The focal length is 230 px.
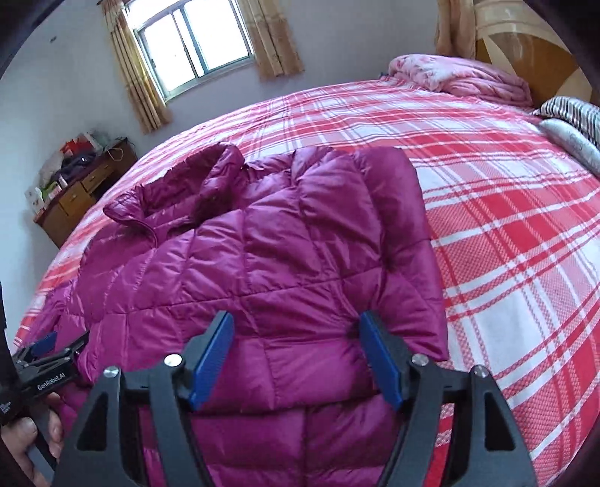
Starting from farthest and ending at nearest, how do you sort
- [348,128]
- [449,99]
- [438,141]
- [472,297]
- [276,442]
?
[449,99], [348,128], [438,141], [472,297], [276,442]

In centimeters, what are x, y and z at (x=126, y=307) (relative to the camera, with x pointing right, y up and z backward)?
(-13.1, -4.1, -14.4)

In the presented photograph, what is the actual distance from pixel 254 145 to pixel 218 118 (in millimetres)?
853

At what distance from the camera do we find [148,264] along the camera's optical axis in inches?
6.75

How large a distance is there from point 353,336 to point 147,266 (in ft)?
0.562

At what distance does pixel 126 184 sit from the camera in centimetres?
63.3

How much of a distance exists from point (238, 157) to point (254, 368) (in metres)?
0.212

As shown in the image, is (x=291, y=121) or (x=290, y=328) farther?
(x=291, y=121)

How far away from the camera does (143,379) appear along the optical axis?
0.202 feet

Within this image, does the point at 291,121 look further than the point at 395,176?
Yes

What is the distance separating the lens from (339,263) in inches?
4.69

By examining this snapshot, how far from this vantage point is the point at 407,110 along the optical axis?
373 millimetres

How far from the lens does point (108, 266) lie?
0.730 feet

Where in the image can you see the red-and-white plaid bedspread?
(506, 225)

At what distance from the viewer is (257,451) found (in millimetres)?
77

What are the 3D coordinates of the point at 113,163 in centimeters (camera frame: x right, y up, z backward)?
(-173.5, 89.8, -158.8)

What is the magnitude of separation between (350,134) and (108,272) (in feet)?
1.307

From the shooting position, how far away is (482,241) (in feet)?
0.431

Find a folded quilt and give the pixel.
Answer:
(469, 79)
